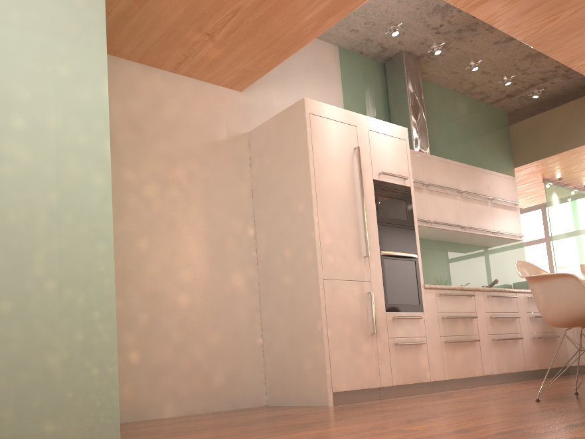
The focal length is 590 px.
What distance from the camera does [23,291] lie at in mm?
2077

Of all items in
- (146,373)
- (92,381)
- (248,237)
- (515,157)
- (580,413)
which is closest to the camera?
(92,381)

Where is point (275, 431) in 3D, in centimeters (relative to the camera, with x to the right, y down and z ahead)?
(-8, 98, 264)

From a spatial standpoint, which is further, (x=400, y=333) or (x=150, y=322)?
(x=400, y=333)

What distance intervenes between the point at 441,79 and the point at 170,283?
426cm

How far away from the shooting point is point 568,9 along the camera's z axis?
184 inches

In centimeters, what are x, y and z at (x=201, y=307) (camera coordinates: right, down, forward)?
(-68, 66, 434)

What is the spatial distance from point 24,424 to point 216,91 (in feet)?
11.4

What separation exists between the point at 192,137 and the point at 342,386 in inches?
87.8

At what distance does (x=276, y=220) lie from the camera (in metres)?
4.64

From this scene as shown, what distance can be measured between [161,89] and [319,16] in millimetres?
1316

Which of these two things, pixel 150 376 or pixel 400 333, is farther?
pixel 400 333

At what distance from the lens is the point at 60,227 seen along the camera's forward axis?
7.30 feet

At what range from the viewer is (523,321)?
5.80 metres

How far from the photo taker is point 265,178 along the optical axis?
481cm

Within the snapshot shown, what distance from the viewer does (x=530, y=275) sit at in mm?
3692

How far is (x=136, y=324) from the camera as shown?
398cm

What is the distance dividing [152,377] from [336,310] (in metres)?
1.39

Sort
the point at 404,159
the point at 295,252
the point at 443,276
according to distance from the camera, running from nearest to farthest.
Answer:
the point at 295,252
the point at 404,159
the point at 443,276

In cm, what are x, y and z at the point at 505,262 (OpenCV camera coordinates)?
(258, 53, 717)

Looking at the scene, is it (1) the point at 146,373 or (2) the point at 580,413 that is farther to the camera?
(1) the point at 146,373

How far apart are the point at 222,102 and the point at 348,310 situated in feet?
6.59

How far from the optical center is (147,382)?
12.8 ft
